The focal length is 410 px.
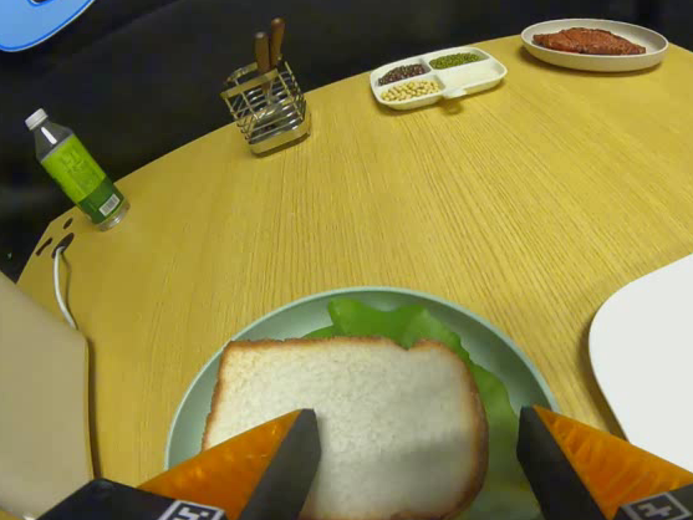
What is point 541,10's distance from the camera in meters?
0.515

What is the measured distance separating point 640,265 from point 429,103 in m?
0.301

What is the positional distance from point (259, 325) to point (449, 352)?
113 millimetres

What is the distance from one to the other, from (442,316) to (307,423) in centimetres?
10.0

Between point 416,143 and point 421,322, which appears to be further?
point 416,143

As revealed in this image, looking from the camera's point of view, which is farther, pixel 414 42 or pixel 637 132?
pixel 414 42

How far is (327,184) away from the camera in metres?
0.372

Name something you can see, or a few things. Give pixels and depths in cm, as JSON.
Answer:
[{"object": "frilly green lettuce leaves", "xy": [411, 324], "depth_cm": 21.6}, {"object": "wooden table", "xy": [510, 181], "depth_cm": 29.2}]

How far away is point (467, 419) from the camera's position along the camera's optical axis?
6.01 inches

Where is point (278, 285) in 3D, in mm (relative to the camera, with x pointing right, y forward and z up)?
(-52, 302, -22)

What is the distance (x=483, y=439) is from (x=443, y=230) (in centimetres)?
17.6

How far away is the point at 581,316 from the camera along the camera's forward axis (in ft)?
0.654

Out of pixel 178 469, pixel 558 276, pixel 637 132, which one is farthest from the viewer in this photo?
pixel 637 132

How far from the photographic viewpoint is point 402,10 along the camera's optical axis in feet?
1.669

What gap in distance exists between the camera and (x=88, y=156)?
0.457 meters

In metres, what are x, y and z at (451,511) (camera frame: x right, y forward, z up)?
(0.036, 0.128, -0.115)

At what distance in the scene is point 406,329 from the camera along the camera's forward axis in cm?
21.5

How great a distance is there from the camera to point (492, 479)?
139 mm
